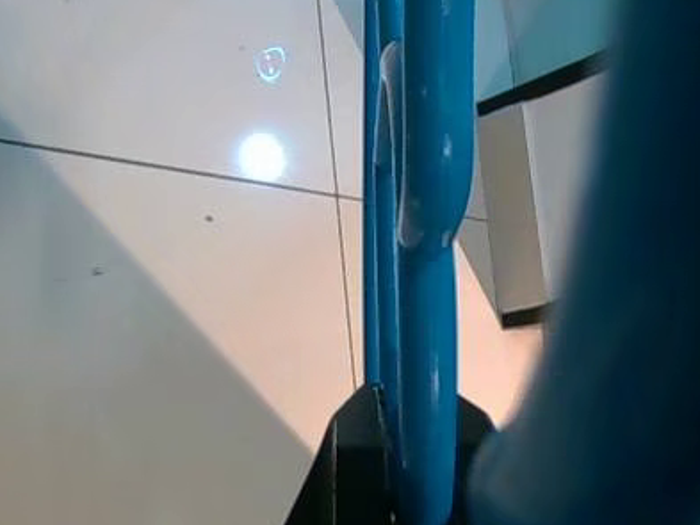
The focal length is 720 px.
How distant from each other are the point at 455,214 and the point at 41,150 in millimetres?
754

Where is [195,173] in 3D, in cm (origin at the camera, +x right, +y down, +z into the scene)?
(-17.1, -10.1, 83.9)

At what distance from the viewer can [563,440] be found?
6.9cm

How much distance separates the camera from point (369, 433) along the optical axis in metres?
0.080

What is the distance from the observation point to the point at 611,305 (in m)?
0.066

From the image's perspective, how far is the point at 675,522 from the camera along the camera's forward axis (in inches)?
2.59

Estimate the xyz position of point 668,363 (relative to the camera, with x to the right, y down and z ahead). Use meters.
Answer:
(0.028, 0.009, 0.064)

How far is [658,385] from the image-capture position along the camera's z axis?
6.5cm

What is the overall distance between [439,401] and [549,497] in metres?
0.014

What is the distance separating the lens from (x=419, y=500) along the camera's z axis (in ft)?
0.231

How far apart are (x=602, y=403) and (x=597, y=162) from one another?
22mm

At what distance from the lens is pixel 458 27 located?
6.4 cm

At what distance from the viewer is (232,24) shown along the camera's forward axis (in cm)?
90.8

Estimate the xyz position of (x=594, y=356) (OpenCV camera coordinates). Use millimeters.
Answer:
(23, 9, 67)

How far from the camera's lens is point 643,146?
0.063m
